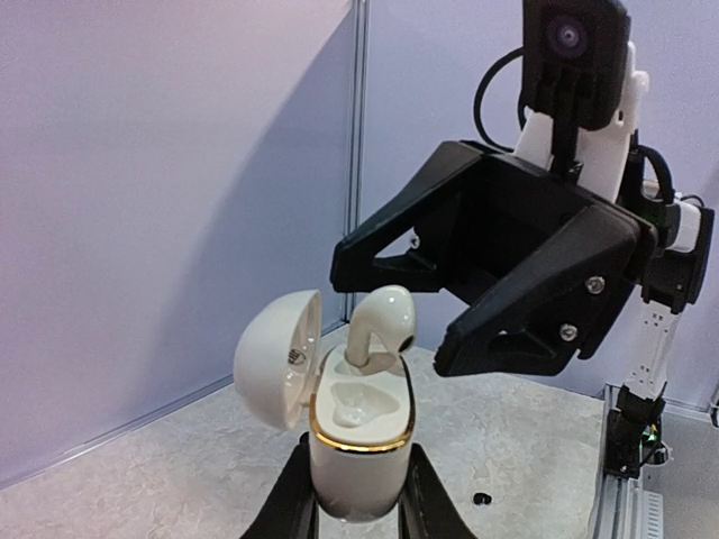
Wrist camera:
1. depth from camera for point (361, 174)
102.2 centimeters
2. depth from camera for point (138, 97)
50.4 centimeters
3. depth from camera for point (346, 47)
89.5 centimeters
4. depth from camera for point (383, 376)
9.0 centimeters
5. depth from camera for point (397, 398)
8.2 centimeters
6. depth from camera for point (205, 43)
57.2 centimeters
